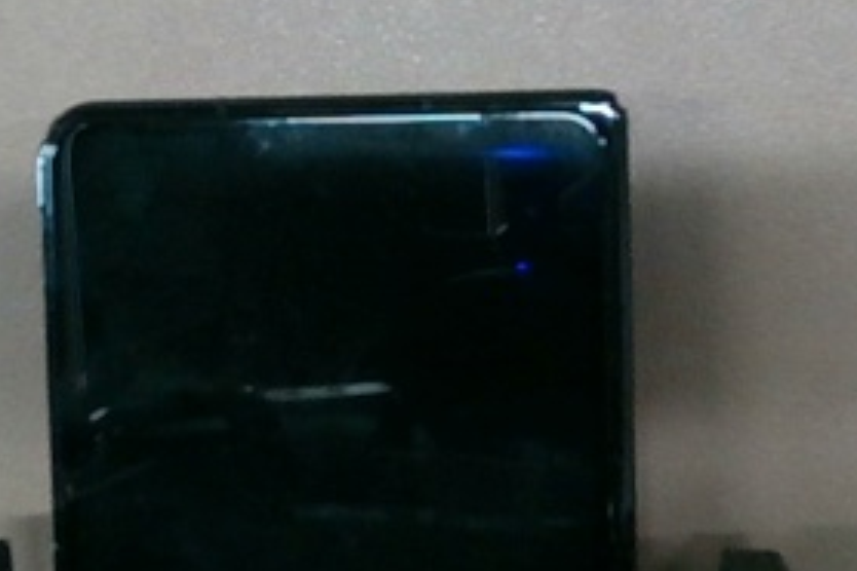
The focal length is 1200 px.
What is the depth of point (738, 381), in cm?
14.8
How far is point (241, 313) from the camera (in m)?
0.135
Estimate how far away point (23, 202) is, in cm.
15.3
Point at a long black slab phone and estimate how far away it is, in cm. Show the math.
Position in the image: (337, 418)
Opposite edges: (53, 480), (632, 469)
Apparent span = sqrt((632 - 53)^2 + (480 - 469)^2) = 579 px
Actual span ≈ 6.6 cm
Depth = focal length * actual span / apparent span = 1200 * 6.6 / 579 = 13.7 cm
